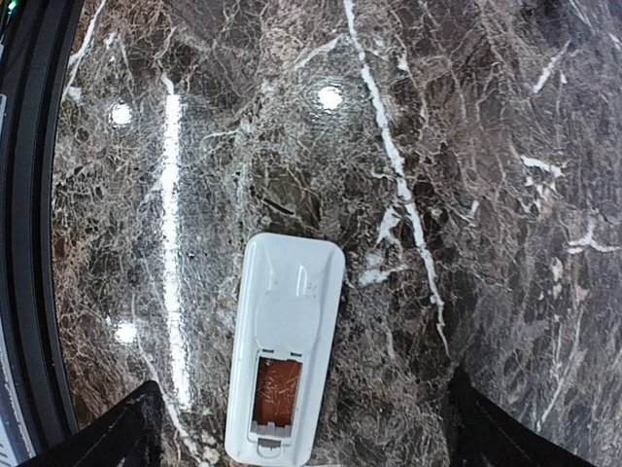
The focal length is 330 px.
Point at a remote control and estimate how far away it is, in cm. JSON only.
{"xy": [282, 331], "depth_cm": 15.6}
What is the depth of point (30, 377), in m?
0.165
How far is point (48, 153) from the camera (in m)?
0.165
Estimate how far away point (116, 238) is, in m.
0.168
